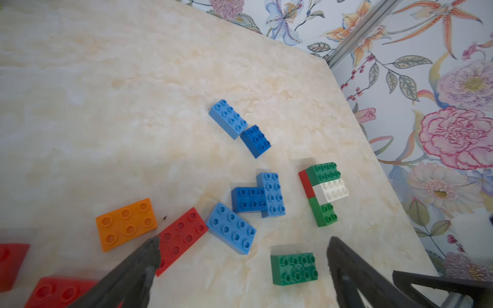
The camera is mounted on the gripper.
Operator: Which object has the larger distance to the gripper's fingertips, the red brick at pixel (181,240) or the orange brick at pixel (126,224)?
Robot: the orange brick
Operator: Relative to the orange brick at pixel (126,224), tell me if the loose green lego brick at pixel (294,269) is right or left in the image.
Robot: right
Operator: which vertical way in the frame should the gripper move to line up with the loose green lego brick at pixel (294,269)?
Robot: down
